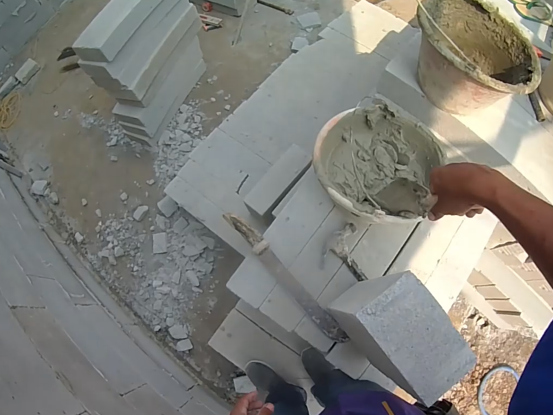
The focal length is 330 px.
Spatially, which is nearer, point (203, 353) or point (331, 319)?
point (331, 319)

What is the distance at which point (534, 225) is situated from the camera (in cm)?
27.9

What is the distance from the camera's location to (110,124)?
1.859 m

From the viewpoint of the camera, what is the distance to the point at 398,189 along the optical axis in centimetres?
59.4

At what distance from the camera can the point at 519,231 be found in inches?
11.88

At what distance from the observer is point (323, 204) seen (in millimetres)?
826

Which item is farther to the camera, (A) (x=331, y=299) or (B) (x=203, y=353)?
(B) (x=203, y=353)

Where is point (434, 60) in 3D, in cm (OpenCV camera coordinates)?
(30.6, -30.8, 57.1)

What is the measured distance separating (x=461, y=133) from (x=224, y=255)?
1216mm

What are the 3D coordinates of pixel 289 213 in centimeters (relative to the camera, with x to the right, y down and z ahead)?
(3.1, 1.5, 82.6)

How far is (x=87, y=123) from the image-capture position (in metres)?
1.865

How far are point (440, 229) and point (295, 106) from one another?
104.4cm

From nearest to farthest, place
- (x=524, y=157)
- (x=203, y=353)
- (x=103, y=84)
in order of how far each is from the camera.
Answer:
(x=524, y=157) → (x=103, y=84) → (x=203, y=353)

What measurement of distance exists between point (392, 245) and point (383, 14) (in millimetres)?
1664

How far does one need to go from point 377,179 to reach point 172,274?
3.962 feet

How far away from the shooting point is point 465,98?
58.9 cm

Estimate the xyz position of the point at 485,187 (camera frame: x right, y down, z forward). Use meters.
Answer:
(0.249, -0.030, 0.343)

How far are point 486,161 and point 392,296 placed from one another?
20.71 inches

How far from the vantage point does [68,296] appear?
1143 millimetres

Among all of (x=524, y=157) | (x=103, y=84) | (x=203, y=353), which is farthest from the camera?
(x=203, y=353)

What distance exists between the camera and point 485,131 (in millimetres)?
663

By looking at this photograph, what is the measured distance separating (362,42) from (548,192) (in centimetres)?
141.4
